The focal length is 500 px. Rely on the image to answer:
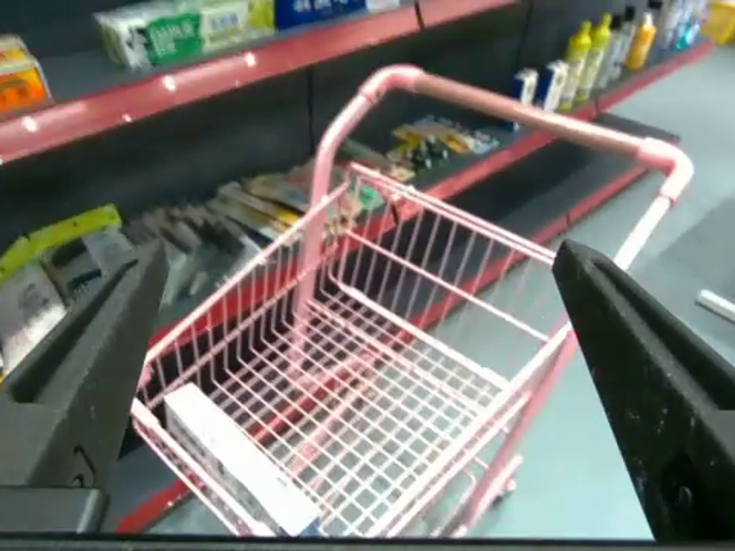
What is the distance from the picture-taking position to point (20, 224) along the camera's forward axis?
0.881m

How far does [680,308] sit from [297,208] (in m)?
1.290

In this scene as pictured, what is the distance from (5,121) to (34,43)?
0.277 metres

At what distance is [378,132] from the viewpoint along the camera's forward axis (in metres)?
1.378

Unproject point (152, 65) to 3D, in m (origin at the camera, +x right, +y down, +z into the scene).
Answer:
(-0.283, -0.276, 0.636)

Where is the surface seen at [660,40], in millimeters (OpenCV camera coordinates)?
(994, -806, 1840)

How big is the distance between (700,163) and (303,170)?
192.8cm

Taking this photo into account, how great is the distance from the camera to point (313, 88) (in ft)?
3.886

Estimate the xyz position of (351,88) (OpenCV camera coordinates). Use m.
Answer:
(-0.047, -0.466, 1.263)

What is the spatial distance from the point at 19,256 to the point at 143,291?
943 millimetres

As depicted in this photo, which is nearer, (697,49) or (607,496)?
(607,496)

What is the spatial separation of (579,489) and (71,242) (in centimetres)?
123.9

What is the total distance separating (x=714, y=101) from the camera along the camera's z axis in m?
2.754

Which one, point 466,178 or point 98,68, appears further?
point 466,178

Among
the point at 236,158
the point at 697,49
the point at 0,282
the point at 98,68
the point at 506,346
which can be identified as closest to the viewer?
the point at 98,68

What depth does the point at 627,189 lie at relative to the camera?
2.144 meters

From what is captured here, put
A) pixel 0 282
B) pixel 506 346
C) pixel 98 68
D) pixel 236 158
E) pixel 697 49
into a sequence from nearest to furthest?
1. pixel 98 68
2. pixel 0 282
3. pixel 236 158
4. pixel 506 346
5. pixel 697 49

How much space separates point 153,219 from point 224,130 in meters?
0.248

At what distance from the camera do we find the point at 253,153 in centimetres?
115.5

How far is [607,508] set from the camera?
4.020 ft

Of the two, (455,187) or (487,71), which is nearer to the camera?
(455,187)

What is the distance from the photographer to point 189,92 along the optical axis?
2.119ft

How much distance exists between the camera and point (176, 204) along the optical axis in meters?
1.069
